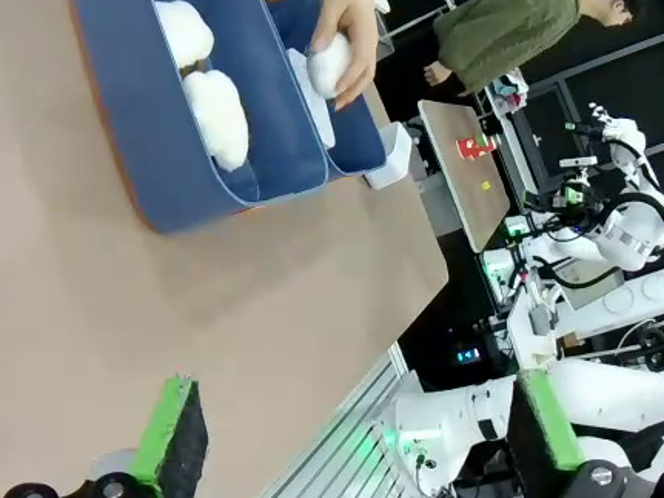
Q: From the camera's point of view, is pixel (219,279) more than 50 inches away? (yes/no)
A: No.
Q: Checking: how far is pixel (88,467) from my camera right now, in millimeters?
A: 335 millimeters.
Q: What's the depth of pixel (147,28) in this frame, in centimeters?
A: 40.1 centimeters.
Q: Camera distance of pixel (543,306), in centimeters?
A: 246.3 centimeters.
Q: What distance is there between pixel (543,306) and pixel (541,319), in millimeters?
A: 80 millimeters.
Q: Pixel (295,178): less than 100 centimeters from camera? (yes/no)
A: Yes.
